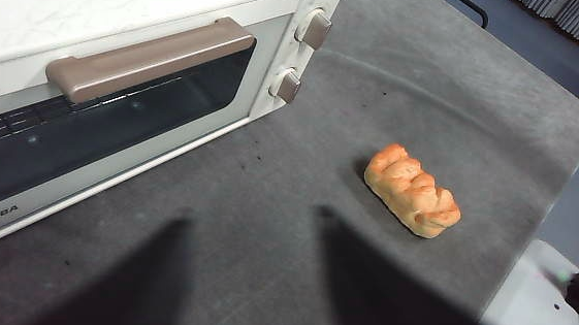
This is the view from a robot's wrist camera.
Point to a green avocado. not in this picture
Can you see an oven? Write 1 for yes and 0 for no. 1
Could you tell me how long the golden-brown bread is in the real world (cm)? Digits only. 11
